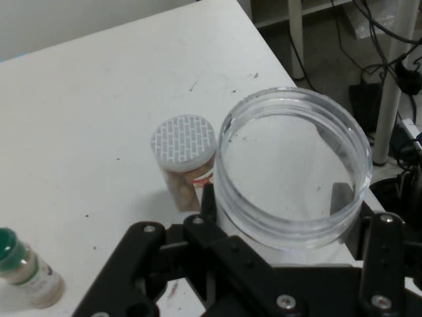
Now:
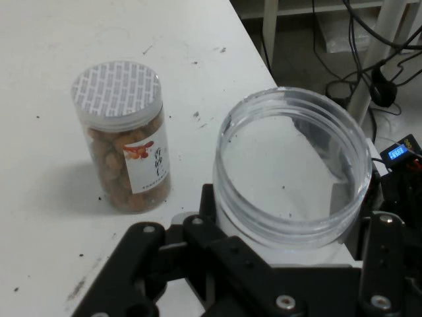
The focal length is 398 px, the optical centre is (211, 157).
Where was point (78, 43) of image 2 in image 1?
[136, 90]
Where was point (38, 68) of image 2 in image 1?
[109, 117]
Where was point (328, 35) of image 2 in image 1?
[356, 21]
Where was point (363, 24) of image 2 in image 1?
[379, 26]
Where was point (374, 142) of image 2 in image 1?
[415, 122]
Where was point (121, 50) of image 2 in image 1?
[171, 90]
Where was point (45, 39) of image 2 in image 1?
[109, 90]
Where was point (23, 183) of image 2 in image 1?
[118, 213]
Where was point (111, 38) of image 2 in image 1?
[161, 81]
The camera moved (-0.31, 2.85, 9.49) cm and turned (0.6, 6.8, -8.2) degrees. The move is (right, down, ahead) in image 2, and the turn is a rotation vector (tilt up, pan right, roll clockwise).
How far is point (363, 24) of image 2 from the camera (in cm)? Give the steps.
In image 1: (379, 26)
Lens distortion: small
Without the rotation = (379, 26) rotated by (-0.6, -6.8, 8.2) degrees = (341, 57)
Parallax in y = 57 − 24 = 33 px
Pixels from centre = 57 − 157 = -100 px
Depth = (focal length × move down − pixels from centre × move ahead) ÷ parallax = (398 × 2.85 − (-100) × 9.49) ÷ 33 = (1134.3 − (-949)) ÷ 33 = 2083.3 ÷ 33 = 63.1 cm
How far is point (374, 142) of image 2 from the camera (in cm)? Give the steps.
In image 1: (415, 122)
Lens distortion: small
Without the rotation = (415, 122) rotated by (-0.6, -6.8, 8.2) degrees = (361, 153)
Parallax in x = 361 − 374 = -13 px
Pixels from centre = 361 − 211 = 150 px
Depth = (focal length × move right − pixels from centre × move ahead) ÷ parallax = (398 × (-0.31) − 150 × 9.49) ÷ (-13) = (-123.38 − 1423.5) ÷ (-13) = -1546.88 ÷ (-13) = 119.0 cm
